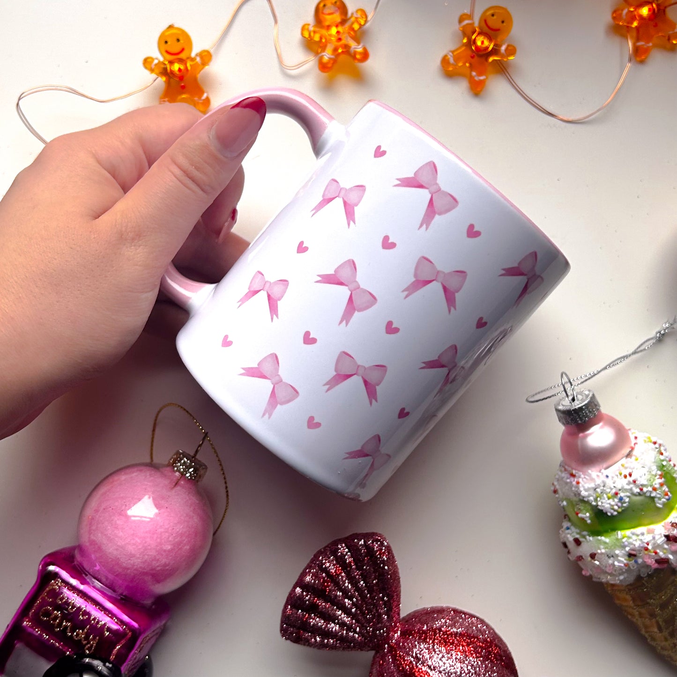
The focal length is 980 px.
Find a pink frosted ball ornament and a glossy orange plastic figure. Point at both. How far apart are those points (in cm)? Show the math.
Pink frosted ball ornament: pixel (145, 531), depth ≈ 31.6 cm
Glossy orange plastic figure: pixel (179, 69), depth ≈ 35.5 cm
Difference in the image plane ≈ 15.9 cm
Depth difference = 35.5 - 31.6 = 3.9 cm
Total distance = √(difference in the image plane² + depth difference²) = √(15.9² + 3.9²) = 16.4 cm
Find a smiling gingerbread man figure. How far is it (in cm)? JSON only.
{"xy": [480, 46], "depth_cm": 36.0}
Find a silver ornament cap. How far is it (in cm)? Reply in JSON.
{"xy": [577, 408], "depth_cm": 32.5}
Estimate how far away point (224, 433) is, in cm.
35.6
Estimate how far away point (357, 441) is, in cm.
29.1
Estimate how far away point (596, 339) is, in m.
0.36
